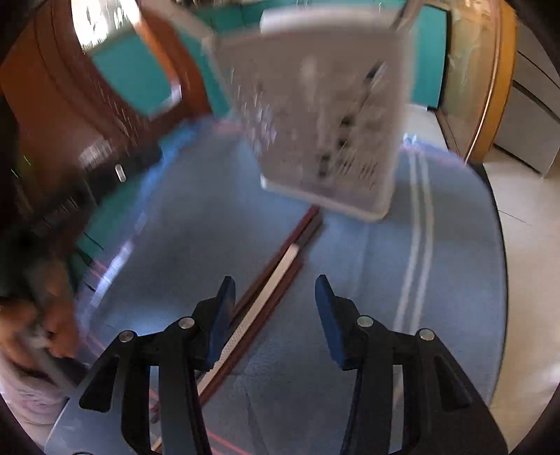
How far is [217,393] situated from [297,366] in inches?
2.55

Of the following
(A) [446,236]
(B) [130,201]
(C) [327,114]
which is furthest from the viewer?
(B) [130,201]

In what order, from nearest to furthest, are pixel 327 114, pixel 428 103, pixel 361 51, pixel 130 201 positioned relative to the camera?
pixel 361 51
pixel 327 114
pixel 130 201
pixel 428 103

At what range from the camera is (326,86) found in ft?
0.32

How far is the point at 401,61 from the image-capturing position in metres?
0.06

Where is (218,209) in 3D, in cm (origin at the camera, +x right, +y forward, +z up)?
(-6.1, 22.3, 1.8)

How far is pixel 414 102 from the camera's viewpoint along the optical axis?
3.298ft

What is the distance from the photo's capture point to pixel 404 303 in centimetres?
13.6

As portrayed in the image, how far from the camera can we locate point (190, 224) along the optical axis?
21.7cm

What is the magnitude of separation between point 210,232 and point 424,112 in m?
1.48

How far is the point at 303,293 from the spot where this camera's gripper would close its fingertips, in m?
0.04

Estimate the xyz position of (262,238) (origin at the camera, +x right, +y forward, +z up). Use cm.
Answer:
(-1.2, 19.6, -1.0)

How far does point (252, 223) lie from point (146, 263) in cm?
12.2

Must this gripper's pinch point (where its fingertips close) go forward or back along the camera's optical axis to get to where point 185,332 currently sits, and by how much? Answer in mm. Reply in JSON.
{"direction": "back", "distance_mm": 72}

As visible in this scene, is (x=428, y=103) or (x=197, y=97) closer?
(x=197, y=97)

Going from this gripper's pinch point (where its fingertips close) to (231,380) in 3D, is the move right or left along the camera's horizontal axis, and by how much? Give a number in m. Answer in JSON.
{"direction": "left", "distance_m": 0.034}

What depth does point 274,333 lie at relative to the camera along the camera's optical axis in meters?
0.15

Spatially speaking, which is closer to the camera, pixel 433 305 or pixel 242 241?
pixel 433 305

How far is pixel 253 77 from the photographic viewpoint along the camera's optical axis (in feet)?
0.37

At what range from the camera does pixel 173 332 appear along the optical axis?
0.187 ft

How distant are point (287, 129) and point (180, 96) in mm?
191

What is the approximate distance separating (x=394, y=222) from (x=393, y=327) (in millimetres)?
93

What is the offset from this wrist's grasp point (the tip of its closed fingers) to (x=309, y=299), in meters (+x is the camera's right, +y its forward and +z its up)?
(0.025, 0.028, -0.019)

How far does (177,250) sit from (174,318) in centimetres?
6.9

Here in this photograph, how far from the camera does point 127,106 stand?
6.83 inches

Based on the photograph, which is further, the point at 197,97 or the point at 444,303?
the point at 197,97

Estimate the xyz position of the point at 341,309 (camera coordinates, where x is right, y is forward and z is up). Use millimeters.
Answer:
(27, 83, -35)
